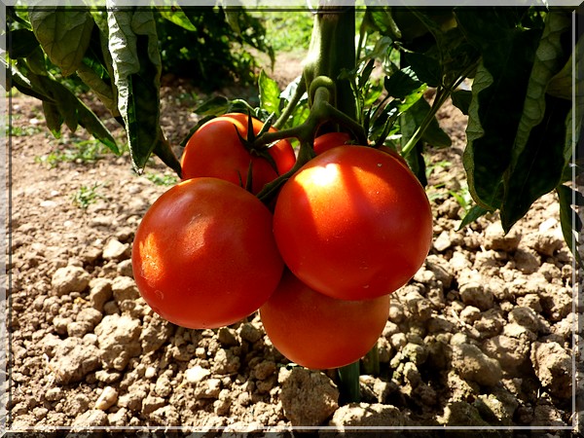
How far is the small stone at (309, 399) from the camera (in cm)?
35.3
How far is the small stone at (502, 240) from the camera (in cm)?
47.4
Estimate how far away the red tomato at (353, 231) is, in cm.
20.7
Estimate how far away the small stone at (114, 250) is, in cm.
47.9
